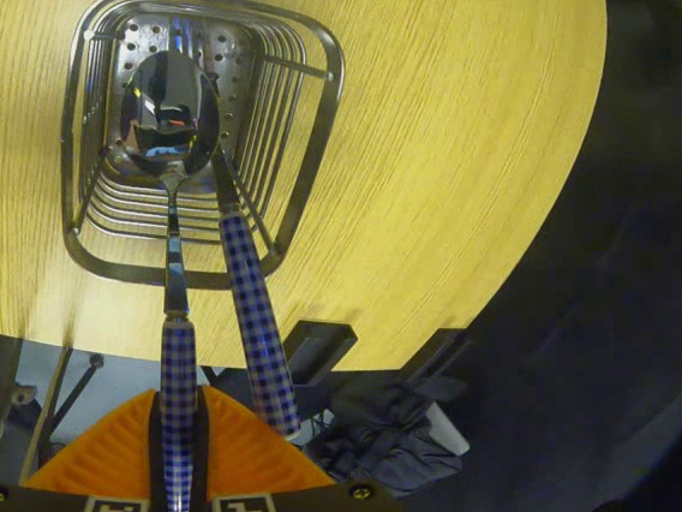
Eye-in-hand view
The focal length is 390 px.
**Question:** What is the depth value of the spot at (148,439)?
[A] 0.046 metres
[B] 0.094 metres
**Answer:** [B] 0.094 metres

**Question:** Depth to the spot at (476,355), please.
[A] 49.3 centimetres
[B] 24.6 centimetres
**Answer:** [A] 49.3 centimetres

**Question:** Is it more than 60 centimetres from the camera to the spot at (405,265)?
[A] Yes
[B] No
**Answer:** [B] No

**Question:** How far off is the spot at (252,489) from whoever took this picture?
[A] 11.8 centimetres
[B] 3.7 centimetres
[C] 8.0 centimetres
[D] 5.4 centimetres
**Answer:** [C] 8.0 centimetres

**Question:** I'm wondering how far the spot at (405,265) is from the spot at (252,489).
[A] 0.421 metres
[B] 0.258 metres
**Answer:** [B] 0.258 metres

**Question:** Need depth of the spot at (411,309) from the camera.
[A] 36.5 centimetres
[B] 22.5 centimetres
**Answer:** [A] 36.5 centimetres

